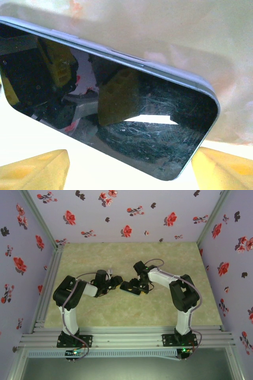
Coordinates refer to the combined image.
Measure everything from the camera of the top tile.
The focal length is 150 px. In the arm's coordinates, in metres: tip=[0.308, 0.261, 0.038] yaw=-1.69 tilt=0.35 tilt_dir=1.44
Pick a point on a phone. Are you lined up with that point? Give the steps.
Phone: pixel (119, 99)
Spot straight below the gripper: (136, 142)
Offset right in the picture ~ -0.012 m
Offset up in the picture ~ 0.030 m
Picture right, in the arm's axes = (cos(yaw), sin(yaw)) = (cos(-1.69), sin(-1.69)) = (-0.119, -0.993)
Picture up, in the arm's axes = (-sin(yaw), cos(yaw)) = (0.993, -0.119)
Move = offset right * picture right + offset up * picture up = -0.012 * (-0.119, -0.993) + 0.030 * (0.993, -0.119) = (0.031, 0.008) m
New position = tip + move = (0.308, 0.261) + (0.031, 0.008) = (0.339, 0.269) m
Distance to move = sqrt(0.031**2 + 0.008**2) = 0.032 m
Lined up (within 0.02 m)? 0.032 >= 0.02, so no
